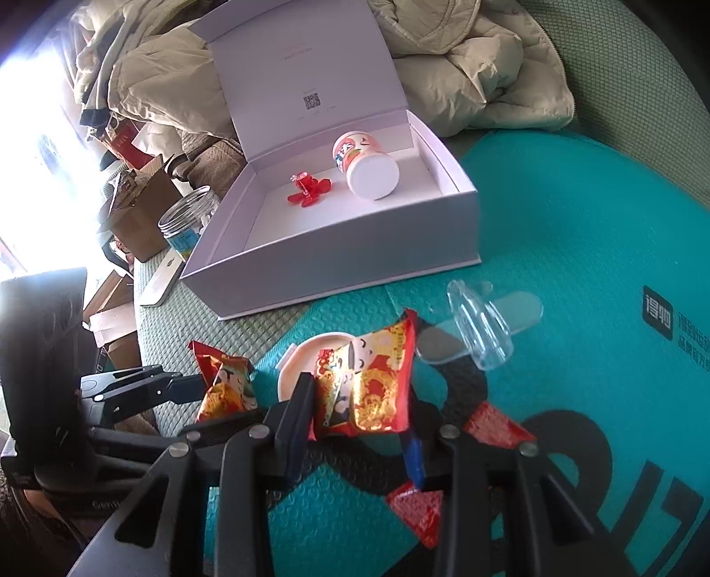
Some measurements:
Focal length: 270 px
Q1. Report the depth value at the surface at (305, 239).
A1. Approx. 16.2cm

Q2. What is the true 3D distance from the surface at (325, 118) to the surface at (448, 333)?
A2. Approx. 29.1cm

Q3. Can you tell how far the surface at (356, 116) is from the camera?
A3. Approx. 27.5cm

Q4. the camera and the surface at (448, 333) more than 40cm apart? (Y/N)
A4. N

